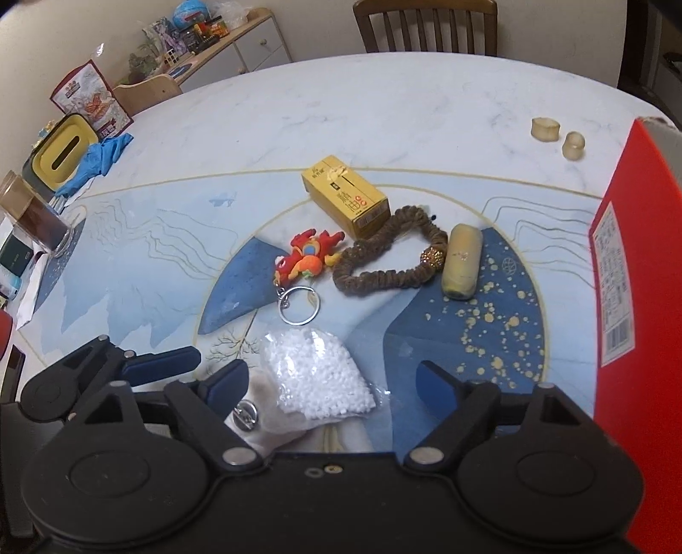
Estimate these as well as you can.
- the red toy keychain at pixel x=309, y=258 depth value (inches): 9
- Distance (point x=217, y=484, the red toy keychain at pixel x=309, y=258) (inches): 7
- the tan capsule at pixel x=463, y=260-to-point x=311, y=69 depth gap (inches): 10
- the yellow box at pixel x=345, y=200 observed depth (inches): 8
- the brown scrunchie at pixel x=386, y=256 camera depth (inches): 9
